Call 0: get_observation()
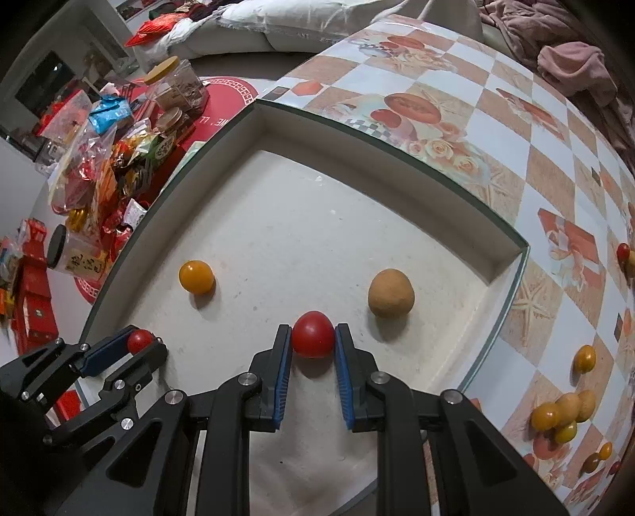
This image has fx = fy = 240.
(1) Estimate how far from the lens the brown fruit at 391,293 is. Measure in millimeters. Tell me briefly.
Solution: The brown fruit at 391,293 sits about 109mm away.
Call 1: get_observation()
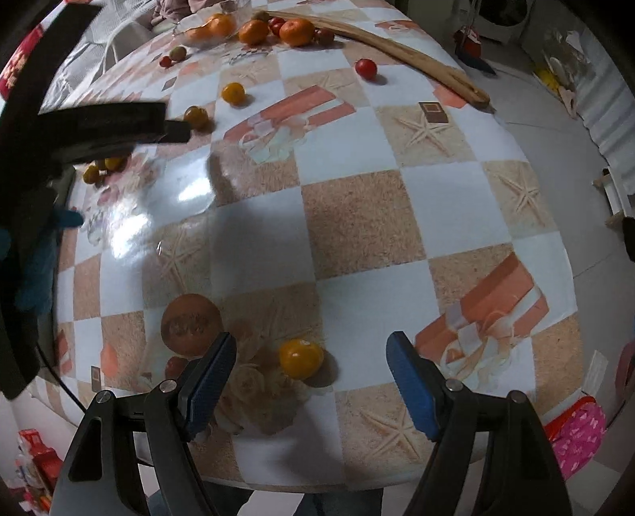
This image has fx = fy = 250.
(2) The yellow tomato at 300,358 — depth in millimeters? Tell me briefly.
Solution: Roughly 113mm.
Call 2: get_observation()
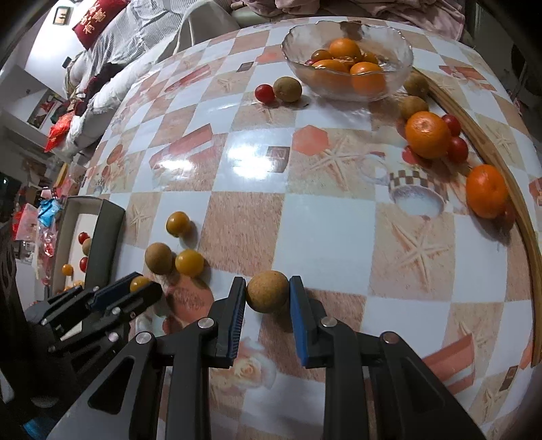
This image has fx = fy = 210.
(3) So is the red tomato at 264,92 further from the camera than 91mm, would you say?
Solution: Yes.
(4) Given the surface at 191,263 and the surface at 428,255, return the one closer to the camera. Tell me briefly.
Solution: the surface at 428,255
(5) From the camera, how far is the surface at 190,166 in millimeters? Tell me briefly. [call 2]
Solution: Roughly 193mm from the viewpoint.
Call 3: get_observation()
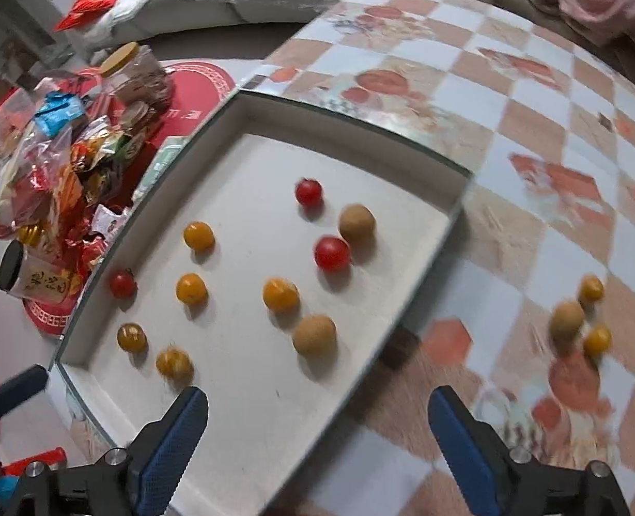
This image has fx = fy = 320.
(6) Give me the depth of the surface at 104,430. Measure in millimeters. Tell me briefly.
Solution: That's 170mm.
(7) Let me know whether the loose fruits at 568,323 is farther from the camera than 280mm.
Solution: No.
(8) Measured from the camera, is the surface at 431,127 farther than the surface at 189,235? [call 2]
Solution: No.
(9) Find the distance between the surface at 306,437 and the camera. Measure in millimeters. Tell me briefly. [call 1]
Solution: The depth is 113mm.
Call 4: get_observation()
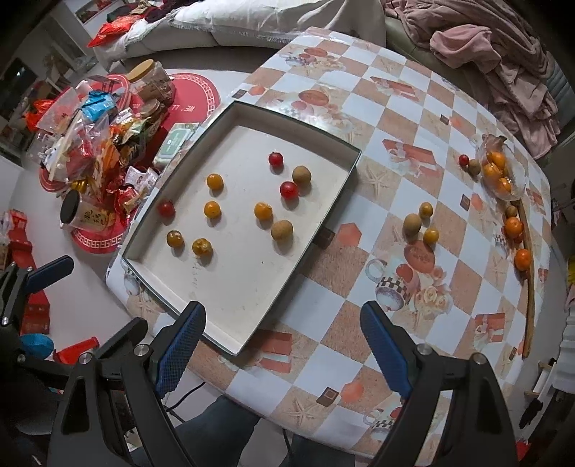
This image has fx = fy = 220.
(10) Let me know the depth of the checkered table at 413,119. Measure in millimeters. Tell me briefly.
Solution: 291mm.
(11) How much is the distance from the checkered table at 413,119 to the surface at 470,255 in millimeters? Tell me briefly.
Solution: About 248mm, straight-line.
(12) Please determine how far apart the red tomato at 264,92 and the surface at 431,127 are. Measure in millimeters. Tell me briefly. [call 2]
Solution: roughly 150mm
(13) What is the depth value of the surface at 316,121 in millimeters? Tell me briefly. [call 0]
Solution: About 138mm.
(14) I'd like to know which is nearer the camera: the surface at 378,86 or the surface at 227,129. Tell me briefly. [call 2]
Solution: That would be the surface at 378,86.
